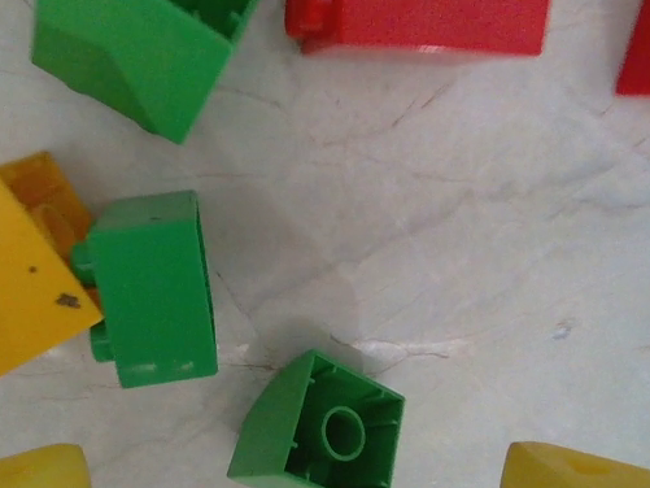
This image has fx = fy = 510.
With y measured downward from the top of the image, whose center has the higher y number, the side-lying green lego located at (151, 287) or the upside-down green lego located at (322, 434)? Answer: The upside-down green lego.
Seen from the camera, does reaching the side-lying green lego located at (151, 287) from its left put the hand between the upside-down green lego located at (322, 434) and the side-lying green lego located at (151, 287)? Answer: No.
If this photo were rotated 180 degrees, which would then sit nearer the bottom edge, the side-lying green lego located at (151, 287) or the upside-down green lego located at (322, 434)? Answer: The side-lying green lego.
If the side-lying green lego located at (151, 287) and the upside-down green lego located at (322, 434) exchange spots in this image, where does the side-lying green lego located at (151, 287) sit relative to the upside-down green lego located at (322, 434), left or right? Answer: Right.
